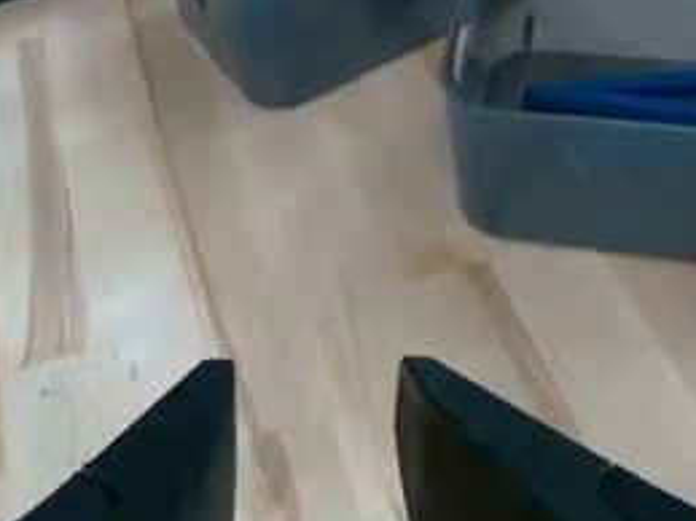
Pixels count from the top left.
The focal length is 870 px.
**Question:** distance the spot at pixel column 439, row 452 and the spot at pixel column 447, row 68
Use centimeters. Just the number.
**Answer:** 27.9

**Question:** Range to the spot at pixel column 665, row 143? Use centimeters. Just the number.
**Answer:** 32.2

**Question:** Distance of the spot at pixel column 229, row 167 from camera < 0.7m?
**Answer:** yes

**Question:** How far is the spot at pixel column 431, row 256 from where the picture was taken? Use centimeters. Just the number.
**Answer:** 39.3

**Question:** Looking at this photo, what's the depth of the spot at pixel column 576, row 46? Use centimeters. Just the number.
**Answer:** 45.6

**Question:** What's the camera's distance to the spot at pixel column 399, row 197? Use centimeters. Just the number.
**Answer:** 41.6

